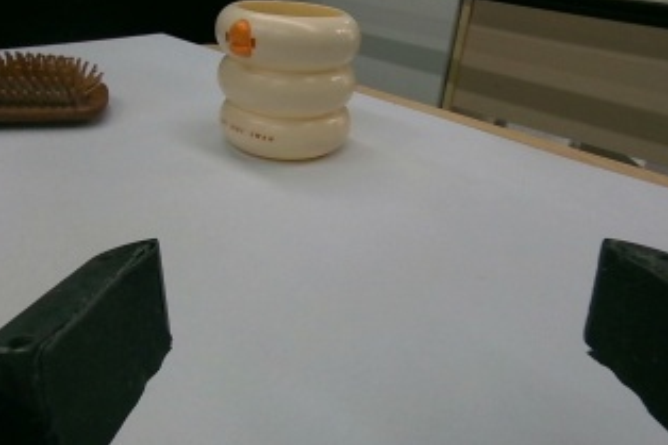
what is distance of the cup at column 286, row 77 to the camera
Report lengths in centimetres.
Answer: That's 31.1 centimetres.
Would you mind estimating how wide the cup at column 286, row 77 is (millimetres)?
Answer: Somewhere near 97 millimetres.
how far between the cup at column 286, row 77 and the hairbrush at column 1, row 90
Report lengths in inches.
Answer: Around 9.0 inches.
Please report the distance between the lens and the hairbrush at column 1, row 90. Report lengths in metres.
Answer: 0.355 metres from the camera.
